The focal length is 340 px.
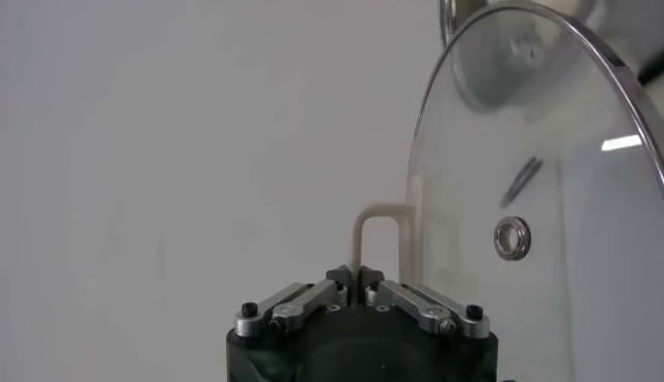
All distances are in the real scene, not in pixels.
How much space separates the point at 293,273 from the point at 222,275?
0.366 feet

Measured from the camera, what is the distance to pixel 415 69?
0.526 metres

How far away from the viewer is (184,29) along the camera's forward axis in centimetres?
54.5

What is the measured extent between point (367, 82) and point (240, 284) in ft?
1.210

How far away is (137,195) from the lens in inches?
21.53

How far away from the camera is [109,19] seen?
0.549 metres

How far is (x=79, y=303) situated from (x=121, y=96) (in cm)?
34.6

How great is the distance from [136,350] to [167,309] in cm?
8.4

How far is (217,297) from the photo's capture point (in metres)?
0.531

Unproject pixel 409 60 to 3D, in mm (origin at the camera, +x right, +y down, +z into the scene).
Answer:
(117, -203, 527)

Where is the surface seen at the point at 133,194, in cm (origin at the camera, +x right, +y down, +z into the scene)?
(-32.4, 0.4, 54.7)

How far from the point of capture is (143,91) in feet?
1.800

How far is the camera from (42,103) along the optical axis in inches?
22.00

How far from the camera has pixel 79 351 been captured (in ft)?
1.803

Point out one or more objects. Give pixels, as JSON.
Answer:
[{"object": "lid", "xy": [541, 209]}]
